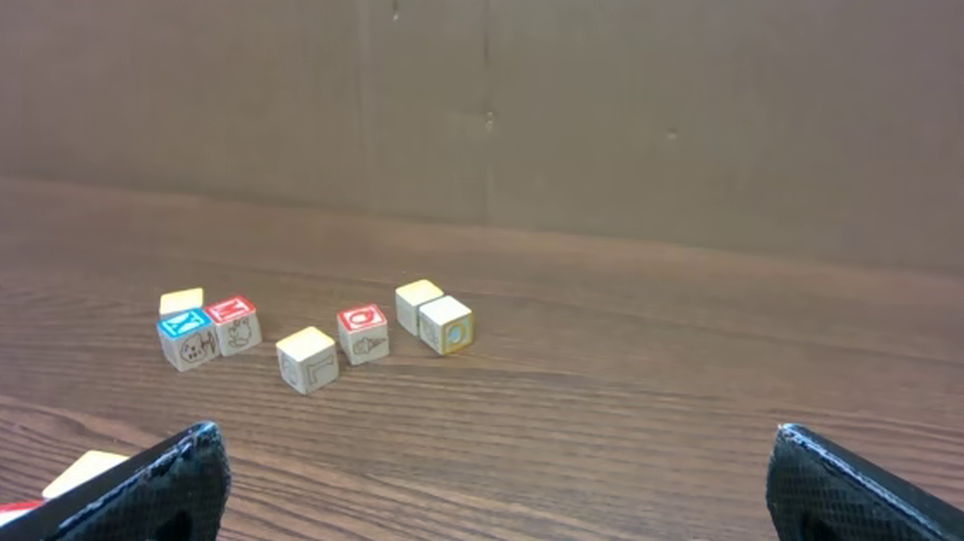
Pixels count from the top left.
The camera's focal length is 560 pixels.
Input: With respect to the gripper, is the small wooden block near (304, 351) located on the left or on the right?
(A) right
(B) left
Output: (B) left
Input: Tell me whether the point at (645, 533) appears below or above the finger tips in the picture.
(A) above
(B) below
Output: (B) below
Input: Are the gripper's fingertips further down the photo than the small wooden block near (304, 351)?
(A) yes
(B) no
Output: (A) yes
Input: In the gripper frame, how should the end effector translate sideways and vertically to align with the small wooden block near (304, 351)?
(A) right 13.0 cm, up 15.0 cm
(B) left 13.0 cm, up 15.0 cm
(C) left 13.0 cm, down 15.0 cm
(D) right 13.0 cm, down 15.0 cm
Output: (C) left 13.0 cm, down 15.0 cm
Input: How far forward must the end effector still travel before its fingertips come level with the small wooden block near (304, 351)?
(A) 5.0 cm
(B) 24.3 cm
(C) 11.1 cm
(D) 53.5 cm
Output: (B) 24.3 cm
